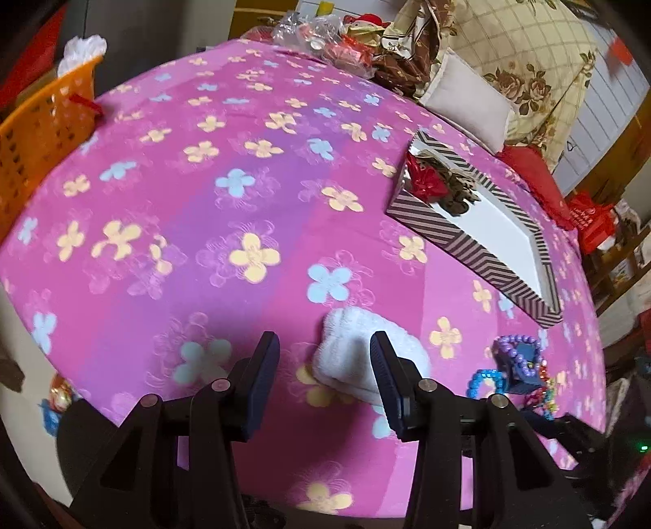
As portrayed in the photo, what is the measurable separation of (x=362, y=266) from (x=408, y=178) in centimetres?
14.3

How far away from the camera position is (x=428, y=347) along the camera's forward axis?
19.9 centimetres

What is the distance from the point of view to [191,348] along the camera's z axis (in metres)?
0.143

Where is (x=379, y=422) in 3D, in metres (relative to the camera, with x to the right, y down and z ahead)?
(0.038, 0.107, 0.155)

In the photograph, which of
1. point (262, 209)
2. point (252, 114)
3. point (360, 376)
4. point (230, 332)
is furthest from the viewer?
point (252, 114)

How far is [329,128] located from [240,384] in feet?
1.161

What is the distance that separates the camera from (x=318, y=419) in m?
0.146

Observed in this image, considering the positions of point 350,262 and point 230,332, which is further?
point 350,262

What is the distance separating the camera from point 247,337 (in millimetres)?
160

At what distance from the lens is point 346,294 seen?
0.656 feet

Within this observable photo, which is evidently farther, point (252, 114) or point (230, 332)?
point (252, 114)

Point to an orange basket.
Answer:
(36, 134)

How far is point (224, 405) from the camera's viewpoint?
6.5 centimetres

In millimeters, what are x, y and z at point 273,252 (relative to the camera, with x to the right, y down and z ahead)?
(-42, -17, 198)

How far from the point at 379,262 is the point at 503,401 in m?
0.175

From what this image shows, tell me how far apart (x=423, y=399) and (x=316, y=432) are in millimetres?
102

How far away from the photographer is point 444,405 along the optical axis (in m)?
0.064

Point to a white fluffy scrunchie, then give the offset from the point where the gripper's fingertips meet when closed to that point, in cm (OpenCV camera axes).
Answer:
[358, 358], offset (1.9, 1.4, 0.6)

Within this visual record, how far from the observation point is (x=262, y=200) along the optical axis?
0.220m
